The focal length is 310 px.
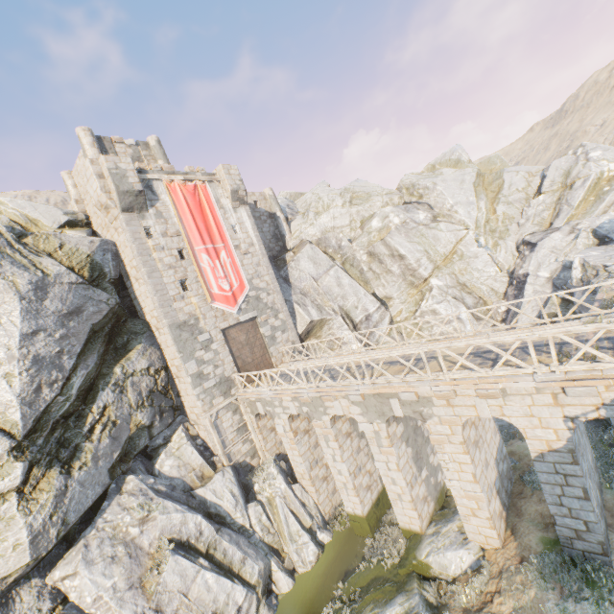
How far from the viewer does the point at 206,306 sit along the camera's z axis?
1878cm

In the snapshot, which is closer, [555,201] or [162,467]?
[162,467]

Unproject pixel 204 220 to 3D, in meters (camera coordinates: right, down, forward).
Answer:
(-6.61, -5.62, 19.88)

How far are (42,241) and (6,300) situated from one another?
190 inches

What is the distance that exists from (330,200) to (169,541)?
28971mm

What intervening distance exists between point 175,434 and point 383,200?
2708 cm

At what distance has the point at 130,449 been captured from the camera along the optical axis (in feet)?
50.1

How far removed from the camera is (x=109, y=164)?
52.6 feet

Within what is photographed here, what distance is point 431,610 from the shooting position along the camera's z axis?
1041 cm

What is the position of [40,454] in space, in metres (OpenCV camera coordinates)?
(-10.31, 5.70, 11.89)

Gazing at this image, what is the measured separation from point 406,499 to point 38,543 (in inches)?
547

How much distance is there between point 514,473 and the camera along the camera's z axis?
1414cm

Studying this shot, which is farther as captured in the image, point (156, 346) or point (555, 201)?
point (555, 201)

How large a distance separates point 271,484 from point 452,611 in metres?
9.73

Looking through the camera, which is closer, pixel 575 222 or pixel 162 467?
pixel 162 467

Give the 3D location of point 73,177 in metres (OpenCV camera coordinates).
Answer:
(-18.63, -10.37, 24.48)

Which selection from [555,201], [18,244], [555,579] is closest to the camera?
[555,579]

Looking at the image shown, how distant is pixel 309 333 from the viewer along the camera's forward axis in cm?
2494

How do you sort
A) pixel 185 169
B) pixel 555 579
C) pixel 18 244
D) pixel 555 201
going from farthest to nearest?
pixel 555 201, pixel 185 169, pixel 18 244, pixel 555 579

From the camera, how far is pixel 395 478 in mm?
13172

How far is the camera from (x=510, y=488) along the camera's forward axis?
521 inches

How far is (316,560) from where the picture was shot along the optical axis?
602 inches

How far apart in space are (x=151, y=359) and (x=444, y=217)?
26.1 metres
